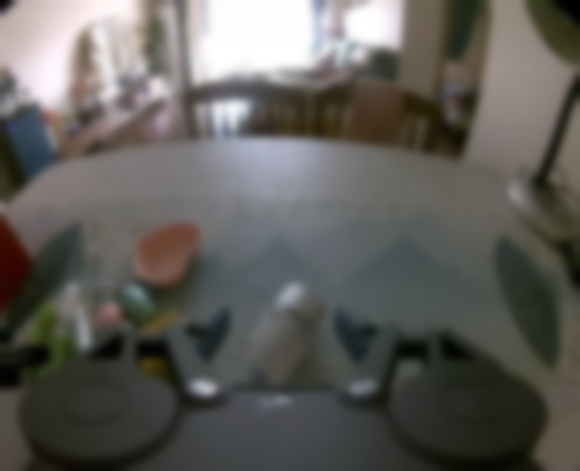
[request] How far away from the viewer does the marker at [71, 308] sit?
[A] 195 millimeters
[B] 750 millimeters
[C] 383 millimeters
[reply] A
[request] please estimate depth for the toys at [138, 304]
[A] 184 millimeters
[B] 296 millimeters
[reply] A
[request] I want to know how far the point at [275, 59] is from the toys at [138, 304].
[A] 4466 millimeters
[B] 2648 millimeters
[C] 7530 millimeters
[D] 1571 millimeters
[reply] A
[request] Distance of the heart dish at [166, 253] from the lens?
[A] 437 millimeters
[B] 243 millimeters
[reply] B
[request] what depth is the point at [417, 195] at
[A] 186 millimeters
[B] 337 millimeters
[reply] B
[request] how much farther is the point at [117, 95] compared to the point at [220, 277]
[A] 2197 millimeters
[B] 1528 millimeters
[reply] A
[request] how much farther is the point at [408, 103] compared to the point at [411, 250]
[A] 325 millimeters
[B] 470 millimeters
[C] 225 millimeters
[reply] B
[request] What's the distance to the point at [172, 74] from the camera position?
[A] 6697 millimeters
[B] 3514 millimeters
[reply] B
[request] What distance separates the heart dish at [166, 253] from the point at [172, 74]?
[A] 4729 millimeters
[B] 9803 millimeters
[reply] A
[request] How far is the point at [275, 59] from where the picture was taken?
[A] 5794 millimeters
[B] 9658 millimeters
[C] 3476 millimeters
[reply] C
